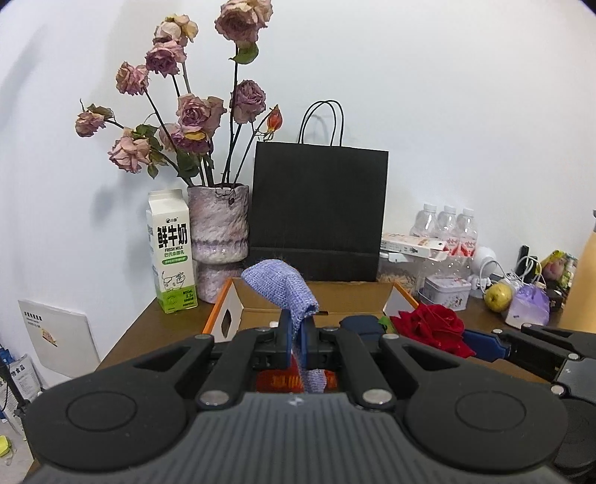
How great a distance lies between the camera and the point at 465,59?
51.7 centimetres

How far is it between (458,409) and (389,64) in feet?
2.300

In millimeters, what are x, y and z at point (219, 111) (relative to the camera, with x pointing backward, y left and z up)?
(-384, 120, 212)

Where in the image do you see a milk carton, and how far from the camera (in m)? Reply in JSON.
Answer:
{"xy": [171, 253], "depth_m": 0.475}

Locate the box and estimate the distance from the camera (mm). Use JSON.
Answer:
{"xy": [387, 302], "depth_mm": 538}

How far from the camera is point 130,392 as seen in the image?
0.052m

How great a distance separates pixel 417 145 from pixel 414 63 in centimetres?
21.6

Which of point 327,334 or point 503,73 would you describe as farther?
point 503,73

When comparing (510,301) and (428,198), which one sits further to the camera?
(428,198)

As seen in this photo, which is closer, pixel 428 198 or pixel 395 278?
pixel 395 278

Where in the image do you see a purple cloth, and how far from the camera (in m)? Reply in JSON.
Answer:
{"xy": [282, 286], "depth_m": 0.162}

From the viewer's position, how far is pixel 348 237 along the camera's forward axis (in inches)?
20.64

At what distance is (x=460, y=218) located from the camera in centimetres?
62.8

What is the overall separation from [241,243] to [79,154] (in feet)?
1.776

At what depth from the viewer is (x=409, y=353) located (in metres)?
0.086

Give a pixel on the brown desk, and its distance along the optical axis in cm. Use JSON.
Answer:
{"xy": [148, 328], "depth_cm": 43.5}

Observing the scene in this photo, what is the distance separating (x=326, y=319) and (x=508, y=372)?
35.9cm

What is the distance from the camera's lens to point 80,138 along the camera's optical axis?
0.539m

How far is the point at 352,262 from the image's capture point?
53.6 centimetres

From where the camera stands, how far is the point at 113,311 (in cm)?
67.3

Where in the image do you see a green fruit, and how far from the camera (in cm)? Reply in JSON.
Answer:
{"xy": [499, 295], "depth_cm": 51.2}

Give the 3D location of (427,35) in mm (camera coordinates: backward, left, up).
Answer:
(-503, -337, 547)

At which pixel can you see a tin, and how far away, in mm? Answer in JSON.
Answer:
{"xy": [445, 292], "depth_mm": 536}
